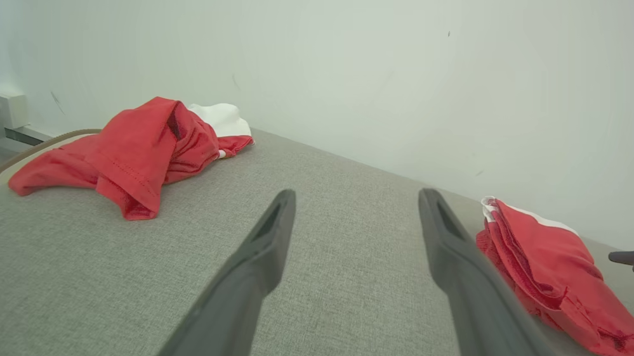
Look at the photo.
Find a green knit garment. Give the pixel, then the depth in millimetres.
There isn't a green knit garment in this view.
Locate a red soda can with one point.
I can't answer that: there isn't a red soda can in the photo.
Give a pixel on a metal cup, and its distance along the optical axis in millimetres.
This image doesn't seem to have a metal cup in it.
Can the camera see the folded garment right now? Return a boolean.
True
